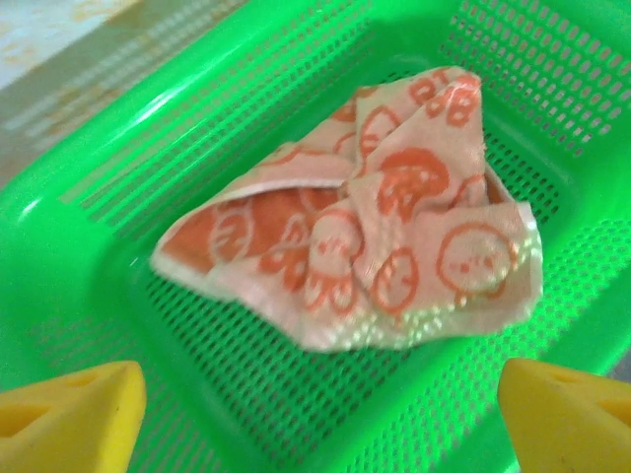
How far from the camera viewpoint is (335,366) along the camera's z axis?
0.253 meters

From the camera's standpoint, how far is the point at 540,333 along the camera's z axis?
7.67 inches

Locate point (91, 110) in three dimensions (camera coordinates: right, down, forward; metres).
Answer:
(-0.177, -0.095, 0.295)

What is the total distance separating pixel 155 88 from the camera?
0.219 meters

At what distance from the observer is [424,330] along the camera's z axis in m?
0.244

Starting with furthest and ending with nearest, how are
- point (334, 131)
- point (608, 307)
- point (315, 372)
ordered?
point (334, 131) → point (315, 372) → point (608, 307)

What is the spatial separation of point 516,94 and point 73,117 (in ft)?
1.090

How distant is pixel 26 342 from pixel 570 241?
32.4 cm

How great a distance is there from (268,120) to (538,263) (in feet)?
0.670

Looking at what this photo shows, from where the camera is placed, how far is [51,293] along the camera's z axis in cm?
22.0

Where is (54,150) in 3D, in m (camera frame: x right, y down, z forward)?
(-0.146, -0.046, 0.210)

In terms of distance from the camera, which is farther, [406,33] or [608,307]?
[406,33]

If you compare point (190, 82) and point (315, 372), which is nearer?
point (190, 82)

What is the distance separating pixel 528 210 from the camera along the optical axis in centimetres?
21.4

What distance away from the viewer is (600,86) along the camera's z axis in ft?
0.777

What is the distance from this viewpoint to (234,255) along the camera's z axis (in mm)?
270

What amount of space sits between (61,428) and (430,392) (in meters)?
0.205

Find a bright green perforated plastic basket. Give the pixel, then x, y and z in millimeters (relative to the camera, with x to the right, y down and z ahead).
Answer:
(108, 256), at (-145, 16, 264)
